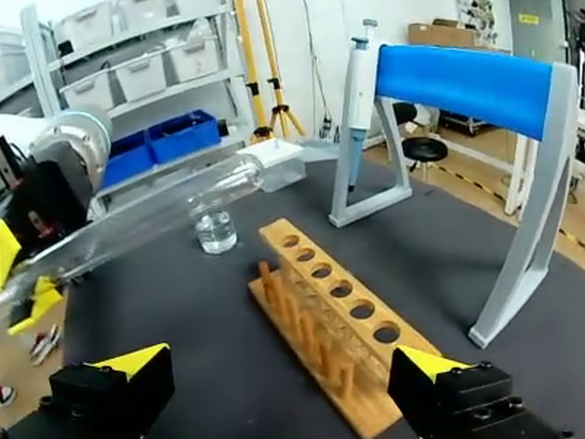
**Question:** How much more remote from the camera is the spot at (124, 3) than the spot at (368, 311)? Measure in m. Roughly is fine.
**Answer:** 0.88

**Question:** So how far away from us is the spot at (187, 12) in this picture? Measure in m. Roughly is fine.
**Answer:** 1.43

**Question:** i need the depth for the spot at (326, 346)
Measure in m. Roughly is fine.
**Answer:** 0.23

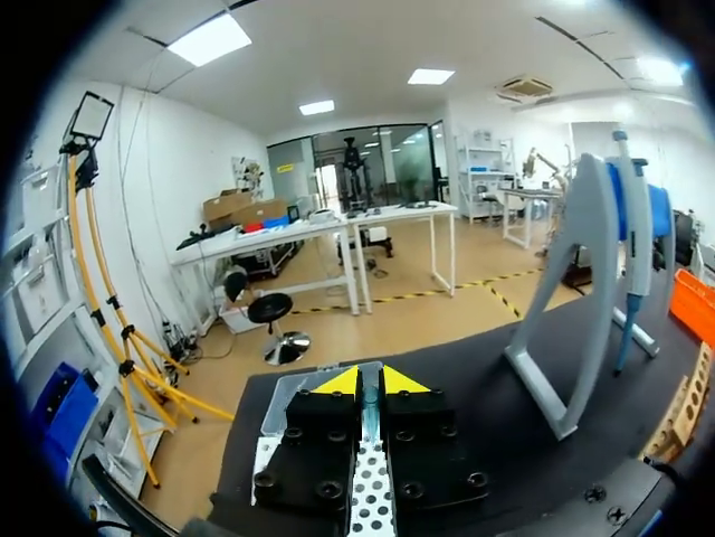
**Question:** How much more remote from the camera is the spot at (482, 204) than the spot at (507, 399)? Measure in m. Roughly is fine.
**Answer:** 3.77

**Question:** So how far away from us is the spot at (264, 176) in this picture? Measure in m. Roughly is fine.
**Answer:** 4.50

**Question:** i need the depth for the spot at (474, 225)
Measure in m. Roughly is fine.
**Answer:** 3.91

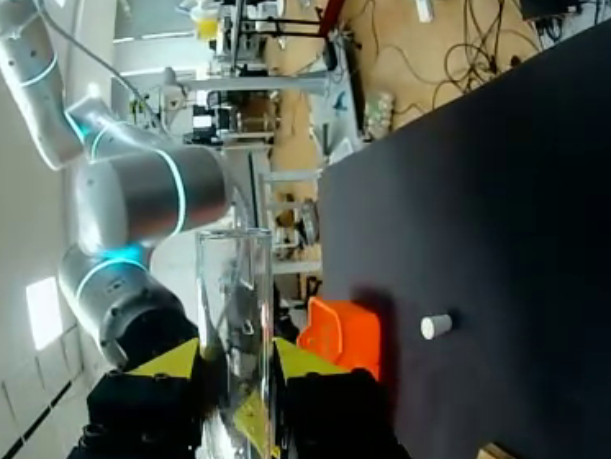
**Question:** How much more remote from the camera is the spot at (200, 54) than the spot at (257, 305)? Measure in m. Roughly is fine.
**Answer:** 5.00

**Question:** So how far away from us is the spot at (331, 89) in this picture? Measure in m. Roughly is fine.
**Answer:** 2.25

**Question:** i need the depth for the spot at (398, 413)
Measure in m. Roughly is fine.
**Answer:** 0.41

